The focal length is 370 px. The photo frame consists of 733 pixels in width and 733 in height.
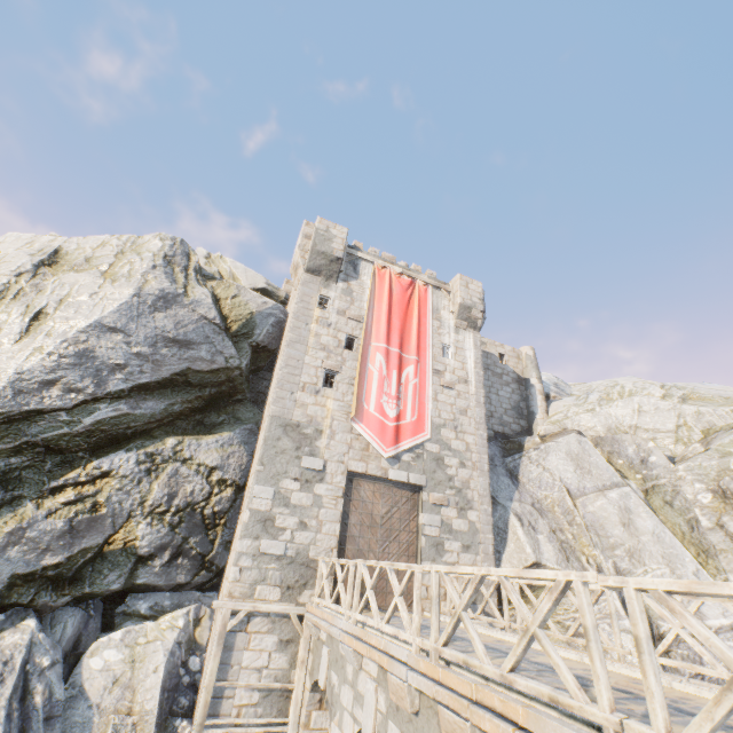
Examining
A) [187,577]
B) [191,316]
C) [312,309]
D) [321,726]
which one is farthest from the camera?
[312,309]

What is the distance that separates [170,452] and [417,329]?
35.1 ft

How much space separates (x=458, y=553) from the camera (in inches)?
511

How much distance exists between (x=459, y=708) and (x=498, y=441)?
1654cm

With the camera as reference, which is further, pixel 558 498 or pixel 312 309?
pixel 558 498

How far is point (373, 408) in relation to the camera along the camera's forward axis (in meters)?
13.8

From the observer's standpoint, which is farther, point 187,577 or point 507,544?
point 507,544

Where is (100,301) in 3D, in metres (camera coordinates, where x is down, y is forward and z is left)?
(-2.09, 11.85, 8.61)

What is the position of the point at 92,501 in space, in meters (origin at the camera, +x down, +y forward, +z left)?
(3.64, 9.91, 7.42)

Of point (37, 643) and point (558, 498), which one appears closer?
point (37, 643)

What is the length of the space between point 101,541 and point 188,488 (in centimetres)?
248

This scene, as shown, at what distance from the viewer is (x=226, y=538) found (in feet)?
39.1

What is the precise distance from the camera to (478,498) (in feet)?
46.7

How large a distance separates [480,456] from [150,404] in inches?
484

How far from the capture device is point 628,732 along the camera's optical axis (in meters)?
2.74

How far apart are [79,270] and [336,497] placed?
1251 cm

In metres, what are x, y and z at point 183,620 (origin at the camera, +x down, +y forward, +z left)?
(7.20, 10.40, 5.18)

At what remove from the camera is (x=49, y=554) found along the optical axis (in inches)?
356

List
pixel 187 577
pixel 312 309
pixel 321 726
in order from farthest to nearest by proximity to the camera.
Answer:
1. pixel 312 309
2. pixel 187 577
3. pixel 321 726

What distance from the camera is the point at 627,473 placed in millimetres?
17625

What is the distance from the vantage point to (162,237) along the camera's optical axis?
50.2 ft

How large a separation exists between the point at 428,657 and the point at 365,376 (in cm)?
1000

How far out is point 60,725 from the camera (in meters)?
7.65
